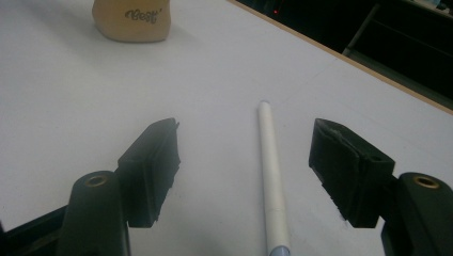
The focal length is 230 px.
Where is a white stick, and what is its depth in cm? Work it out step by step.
Location: (271, 176)
Endpoints: (263, 179), (282, 178)
Size in pixels = √((282 - 263)² + (179 - 178)²) = 19 px
Physical size ≈ 1.3 cm
Depth = focal length × physical size / size in pixels = 230 × 1.3 / 19 = 15.7 cm
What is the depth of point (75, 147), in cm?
15.0
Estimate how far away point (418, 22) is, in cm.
125.6
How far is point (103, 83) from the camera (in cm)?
20.1
